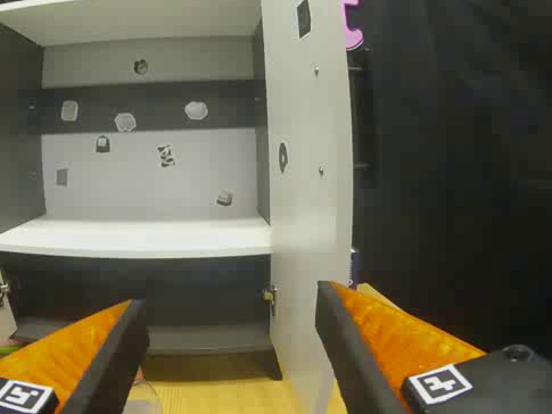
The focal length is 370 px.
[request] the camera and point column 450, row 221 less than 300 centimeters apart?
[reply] Yep
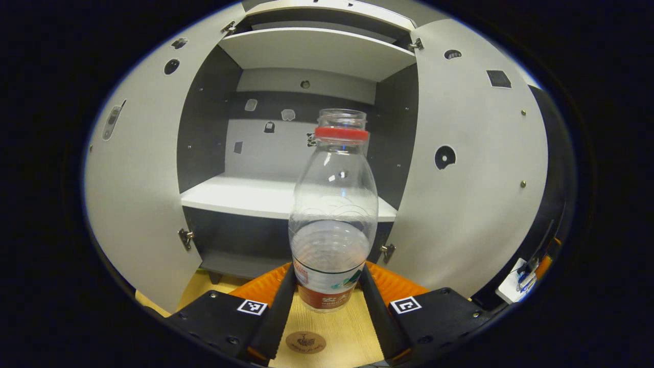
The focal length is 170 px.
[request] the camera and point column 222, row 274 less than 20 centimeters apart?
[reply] Nope
